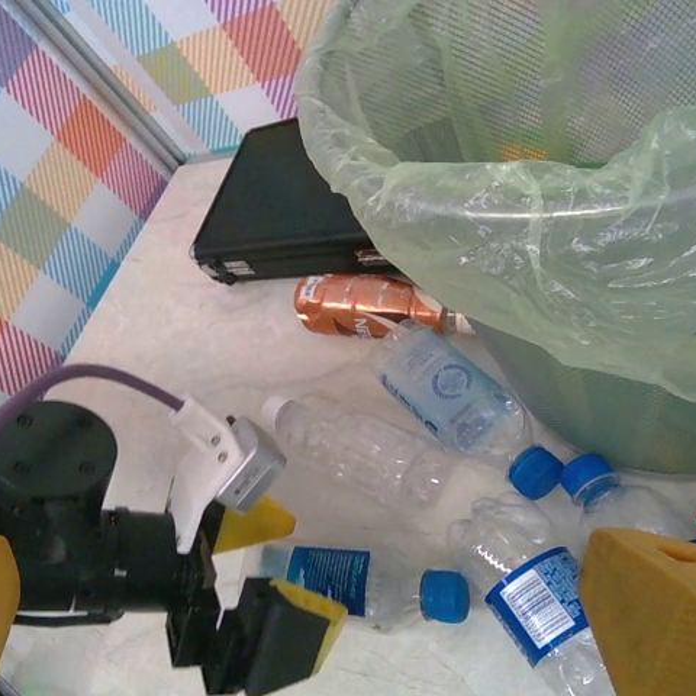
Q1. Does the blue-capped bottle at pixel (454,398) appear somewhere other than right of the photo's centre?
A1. no

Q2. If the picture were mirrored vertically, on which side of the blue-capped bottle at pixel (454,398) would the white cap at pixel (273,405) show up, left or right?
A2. left

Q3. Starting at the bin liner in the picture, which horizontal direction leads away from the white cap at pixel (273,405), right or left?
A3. right

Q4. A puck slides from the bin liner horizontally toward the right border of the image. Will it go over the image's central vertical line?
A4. no

